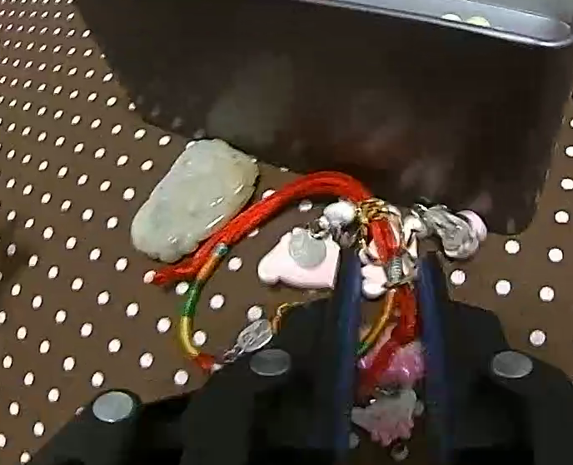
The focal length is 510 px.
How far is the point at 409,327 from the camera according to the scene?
0.118 metres

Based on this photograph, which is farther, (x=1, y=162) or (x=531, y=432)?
(x=1, y=162)

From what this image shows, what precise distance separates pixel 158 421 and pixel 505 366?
55mm

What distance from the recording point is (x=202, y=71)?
0.132 meters

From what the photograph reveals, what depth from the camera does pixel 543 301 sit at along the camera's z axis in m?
0.119

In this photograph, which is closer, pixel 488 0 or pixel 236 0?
pixel 236 0

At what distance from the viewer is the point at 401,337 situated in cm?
11.7

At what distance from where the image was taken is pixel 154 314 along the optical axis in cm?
14.5

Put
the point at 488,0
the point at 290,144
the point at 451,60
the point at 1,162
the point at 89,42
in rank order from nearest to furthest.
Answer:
the point at 451,60 → the point at 290,144 → the point at 488,0 → the point at 1,162 → the point at 89,42

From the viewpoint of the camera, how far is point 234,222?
148 mm

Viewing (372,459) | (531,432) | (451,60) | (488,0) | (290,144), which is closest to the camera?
(531,432)

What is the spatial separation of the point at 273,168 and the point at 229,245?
0.095ft

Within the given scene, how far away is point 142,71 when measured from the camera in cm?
15.2

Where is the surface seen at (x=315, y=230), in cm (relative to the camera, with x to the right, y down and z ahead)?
(0.8, -0.1, 14.1)

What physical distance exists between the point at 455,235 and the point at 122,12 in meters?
0.108

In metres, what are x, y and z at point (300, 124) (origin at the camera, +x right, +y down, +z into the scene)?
(0.003, -0.028, 0.132)

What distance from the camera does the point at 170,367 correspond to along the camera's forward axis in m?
0.135

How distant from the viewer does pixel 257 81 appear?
0.404ft

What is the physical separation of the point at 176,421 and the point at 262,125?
0.088 m

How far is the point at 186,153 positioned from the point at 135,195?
0.023 meters

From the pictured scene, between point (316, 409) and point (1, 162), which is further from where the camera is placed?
point (1, 162)

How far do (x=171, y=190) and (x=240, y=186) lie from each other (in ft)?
0.074

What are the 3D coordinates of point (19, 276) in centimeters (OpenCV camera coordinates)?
(-9.3, 1.9, 16.2)
